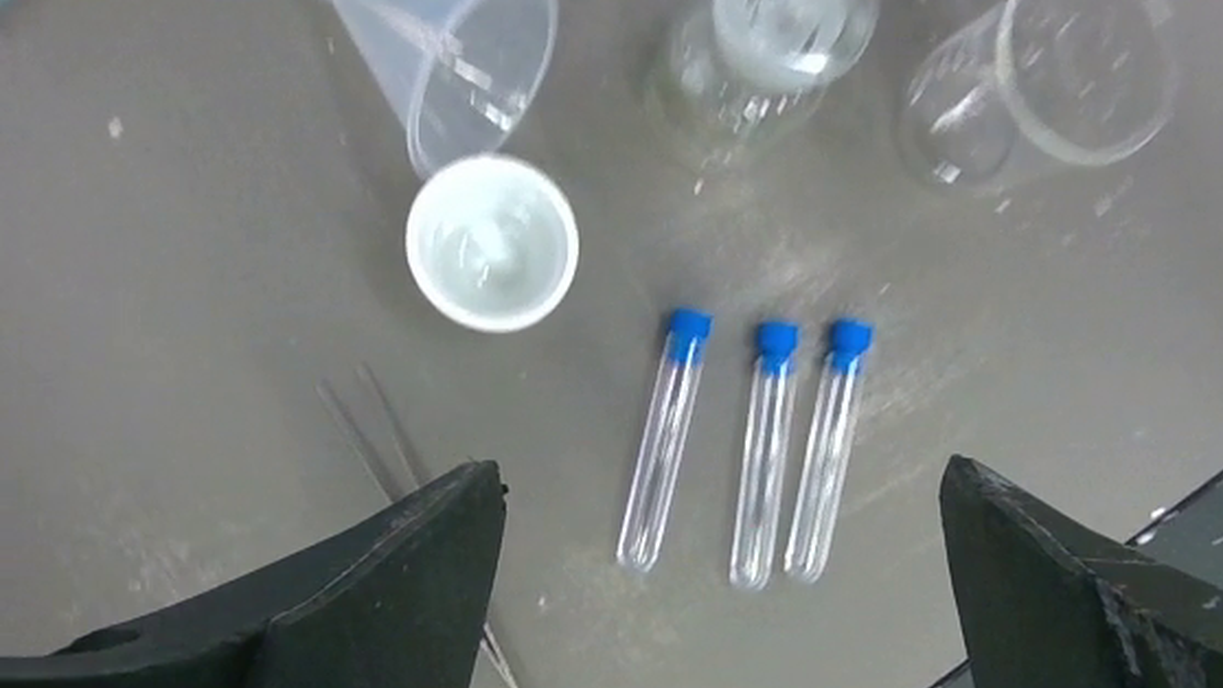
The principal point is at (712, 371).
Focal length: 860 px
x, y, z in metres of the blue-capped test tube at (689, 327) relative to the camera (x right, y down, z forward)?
-0.007, -0.014, 0.273
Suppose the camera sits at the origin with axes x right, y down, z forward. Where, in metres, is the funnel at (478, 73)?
-0.069, -0.088, 0.252
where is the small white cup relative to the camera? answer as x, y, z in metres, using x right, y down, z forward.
-0.061, -0.038, 0.234
